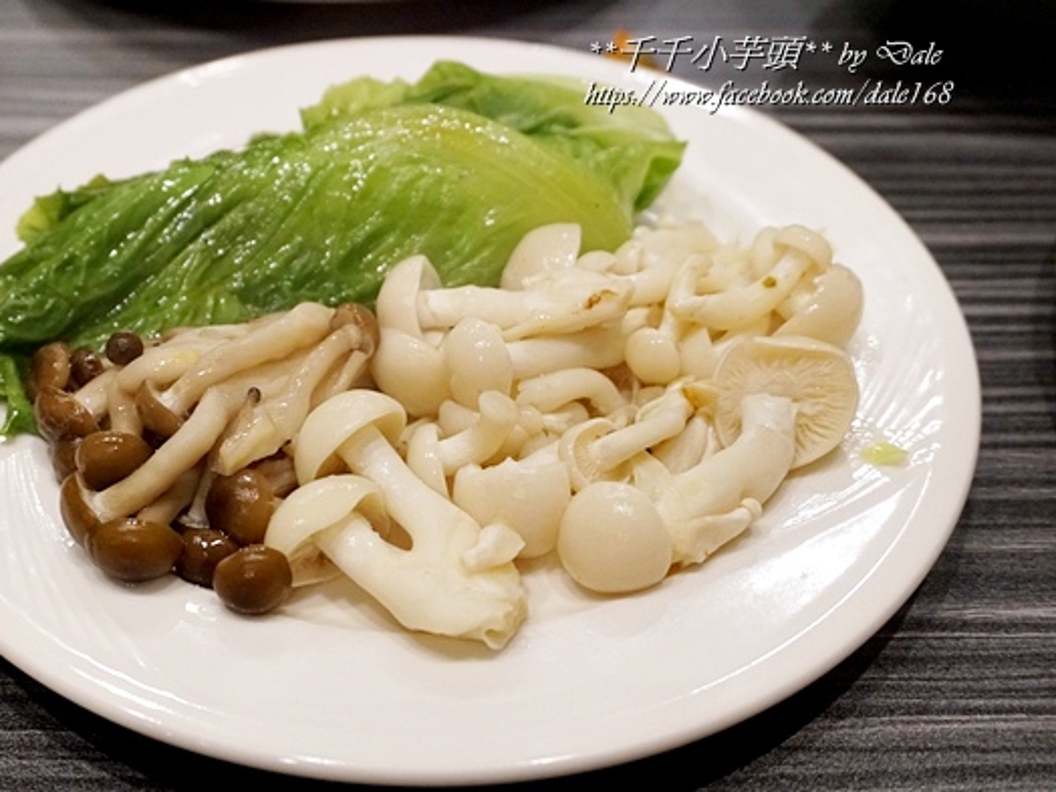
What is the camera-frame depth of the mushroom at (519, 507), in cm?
27.7
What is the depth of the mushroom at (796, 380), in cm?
29.1
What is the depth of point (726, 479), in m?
0.273
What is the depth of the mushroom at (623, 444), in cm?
28.1
